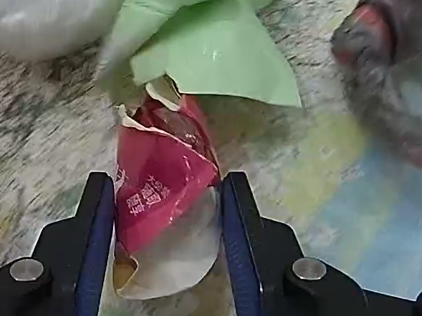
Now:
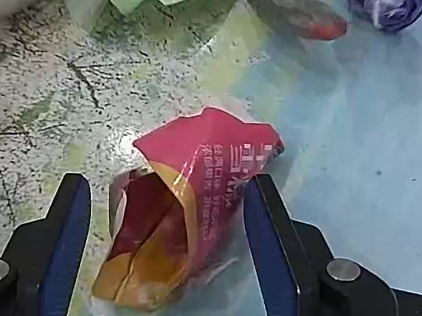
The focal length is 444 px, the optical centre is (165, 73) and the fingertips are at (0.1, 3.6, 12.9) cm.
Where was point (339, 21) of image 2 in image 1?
out of view
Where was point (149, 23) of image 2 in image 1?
[224, 105]
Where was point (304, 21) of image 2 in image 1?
[418, 151]
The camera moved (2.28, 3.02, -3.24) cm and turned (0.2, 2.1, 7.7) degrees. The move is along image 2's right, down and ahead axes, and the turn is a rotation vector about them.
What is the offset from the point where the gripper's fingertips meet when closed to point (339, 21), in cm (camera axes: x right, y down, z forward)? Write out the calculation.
Match in image 1: out of view, so can't triangulate
Estimated depth ≈ 14.3 cm
Right of the camera ≈ 5.9 cm
Down from the camera ≈ -1.8 cm
From the fingertips = (right, down, depth) - fingertips = (5.9, -1.8, 14.3) - (0.1, 3.6, 12.9) = (5.8, -5.4, 1.4) cm
Is that point where the fingertips would close? no
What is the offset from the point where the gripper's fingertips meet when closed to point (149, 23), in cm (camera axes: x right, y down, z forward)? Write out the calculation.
Match in image 1: (224, 105)
Lens distortion: small
Corrected for the turn = (224, 105) rotated by (-0.2, -2.1, -7.7) degrees = (211, 99)
Shift in y = 99 - 23 = 76 px
Pixels from centre = 99 - 73 = 26 px
Depth = (focal length * move down - pixels from centre * move ahead) / shift = (444 * 3.02 - 26 * (-3.24)) / 76 = (1340.88 - (-84.24)) / 76 = 1425.12 / 76 = 18.8 cm
Right of the camera = (x - centre x) * depth / focal length = (149 - 165) * 18.8 / 444 = -0.7 cm
Down from the camera = (y - centre y) * depth / focal length = (23 - 73) * 18.8 / 444 = -2.1 cm
From the fingertips = (right, down, depth) - fingertips = (-0.7, -2.1, 18.8) - (0.1, 3.6, 12.9) = (-0.8, -5.7, 5.9) cm
Is that point where the fingertips would close? no
